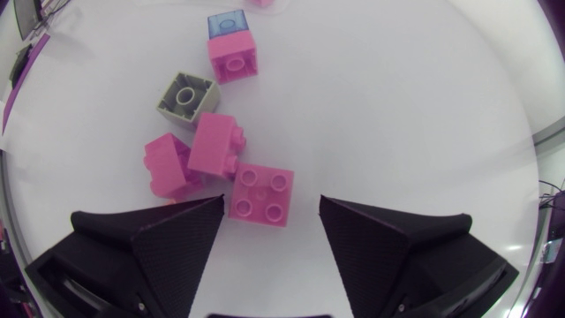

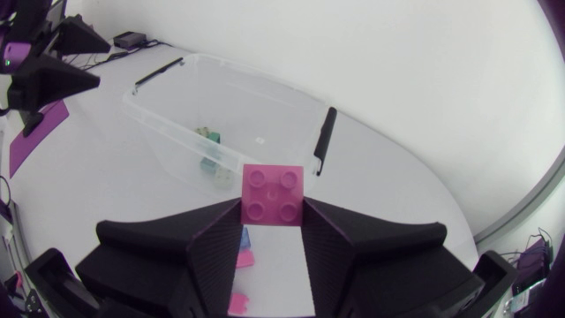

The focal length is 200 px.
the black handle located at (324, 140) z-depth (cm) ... 22.3
